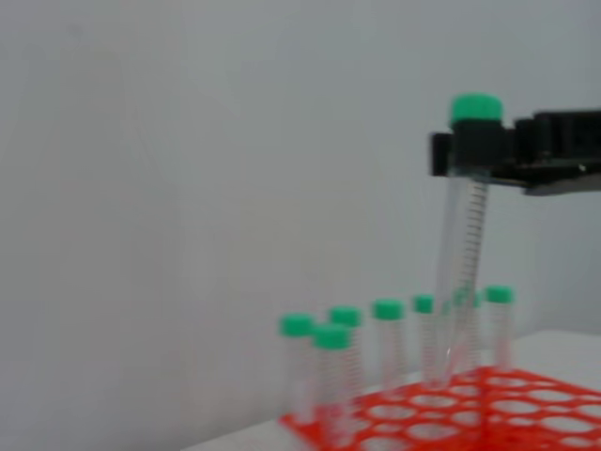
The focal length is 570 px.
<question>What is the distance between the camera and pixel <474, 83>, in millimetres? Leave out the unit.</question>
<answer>667</answer>
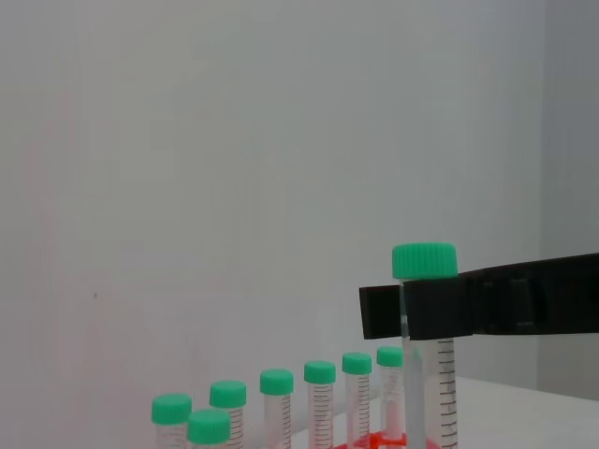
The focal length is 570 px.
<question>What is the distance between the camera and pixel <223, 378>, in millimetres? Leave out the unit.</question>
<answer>518</answer>
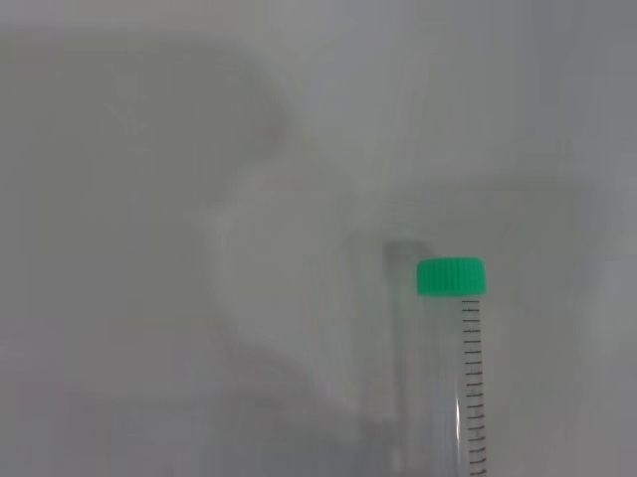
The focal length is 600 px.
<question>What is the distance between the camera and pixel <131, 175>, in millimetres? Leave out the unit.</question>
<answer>184</answer>
